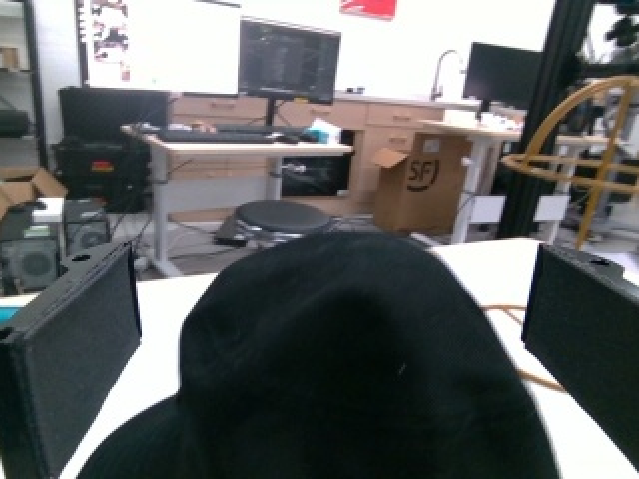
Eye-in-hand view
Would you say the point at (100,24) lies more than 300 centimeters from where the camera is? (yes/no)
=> no
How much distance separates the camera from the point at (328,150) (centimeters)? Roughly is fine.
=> ~174 centimeters
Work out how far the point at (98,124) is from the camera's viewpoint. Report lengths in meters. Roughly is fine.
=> ~2.60 meters
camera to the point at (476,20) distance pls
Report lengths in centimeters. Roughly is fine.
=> ~378 centimeters
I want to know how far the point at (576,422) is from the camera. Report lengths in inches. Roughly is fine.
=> ~14 inches
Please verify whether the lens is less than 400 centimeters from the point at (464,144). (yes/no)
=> yes
